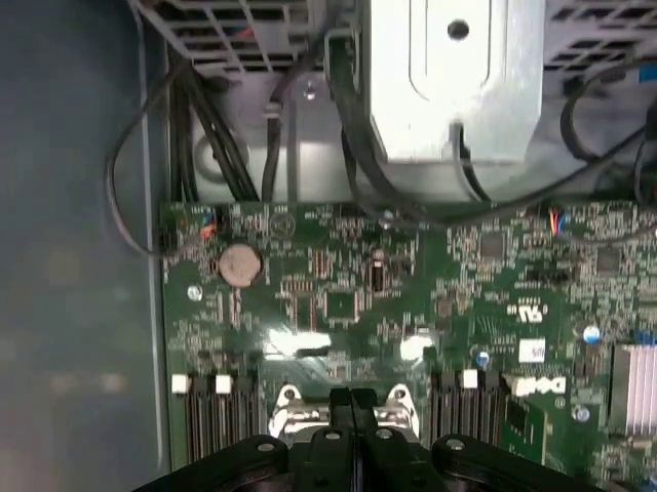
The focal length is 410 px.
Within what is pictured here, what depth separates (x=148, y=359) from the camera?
7.56 inches

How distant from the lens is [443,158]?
11.5 centimetres

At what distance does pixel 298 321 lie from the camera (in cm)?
20.3

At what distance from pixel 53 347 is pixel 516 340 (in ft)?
0.647

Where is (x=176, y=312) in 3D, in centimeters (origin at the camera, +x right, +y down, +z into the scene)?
(-7.5, 3.1, 20.3)

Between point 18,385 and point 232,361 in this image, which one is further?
point 232,361

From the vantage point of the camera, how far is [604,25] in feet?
0.482

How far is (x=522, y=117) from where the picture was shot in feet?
0.371

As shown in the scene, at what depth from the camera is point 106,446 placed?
0.155 metres

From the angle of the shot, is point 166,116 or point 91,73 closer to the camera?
point 91,73

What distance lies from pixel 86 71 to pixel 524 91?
0.144m

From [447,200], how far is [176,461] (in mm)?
195

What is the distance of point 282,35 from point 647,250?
0.651 feet

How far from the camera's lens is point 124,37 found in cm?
16.9

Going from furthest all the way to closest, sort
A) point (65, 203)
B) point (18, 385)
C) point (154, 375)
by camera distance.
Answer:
point (154, 375) → point (65, 203) → point (18, 385)

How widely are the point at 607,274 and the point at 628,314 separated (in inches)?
0.93

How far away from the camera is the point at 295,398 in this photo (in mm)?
205

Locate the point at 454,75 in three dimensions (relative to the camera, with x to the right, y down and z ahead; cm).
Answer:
(3.6, -4.9, 11.2)

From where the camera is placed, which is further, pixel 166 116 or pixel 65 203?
pixel 166 116

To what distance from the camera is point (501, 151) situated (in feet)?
0.376

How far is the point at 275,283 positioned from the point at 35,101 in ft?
0.392

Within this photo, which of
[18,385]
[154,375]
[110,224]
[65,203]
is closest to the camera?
[18,385]

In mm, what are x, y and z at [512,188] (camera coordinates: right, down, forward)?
(96, -32, 208)
